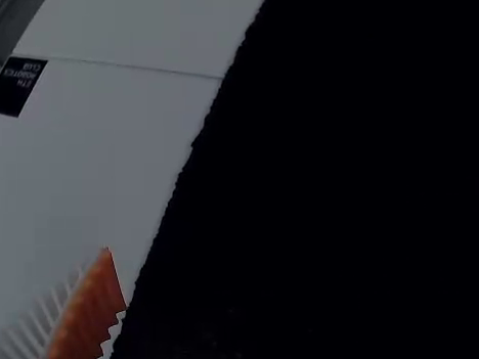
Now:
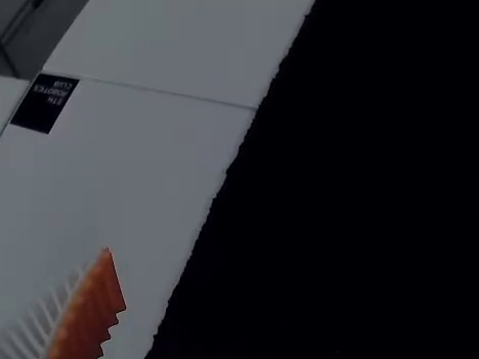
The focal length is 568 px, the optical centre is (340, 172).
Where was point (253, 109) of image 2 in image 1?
[219, 79]
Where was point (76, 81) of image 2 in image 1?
[44, 62]
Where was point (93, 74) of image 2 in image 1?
[62, 53]
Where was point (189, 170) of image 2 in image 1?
[156, 145]
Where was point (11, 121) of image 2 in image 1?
out of view
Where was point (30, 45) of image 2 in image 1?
[13, 33]
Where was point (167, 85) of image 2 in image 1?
[133, 60]
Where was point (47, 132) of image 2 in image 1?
[16, 116]
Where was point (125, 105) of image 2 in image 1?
[92, 83]
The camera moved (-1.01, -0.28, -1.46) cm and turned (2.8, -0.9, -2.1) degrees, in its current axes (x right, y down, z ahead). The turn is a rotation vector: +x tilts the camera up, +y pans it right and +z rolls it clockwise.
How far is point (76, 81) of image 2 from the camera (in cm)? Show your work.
In image 1: (44, 62)
Lens distortion: too large to triangulate
Depth by eye ≈ 36.4 cm
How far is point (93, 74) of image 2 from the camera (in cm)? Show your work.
In image 1: (62, 53)
Lens distortion: too large to triangulate
Depth by eye ≈ 36.5 cm
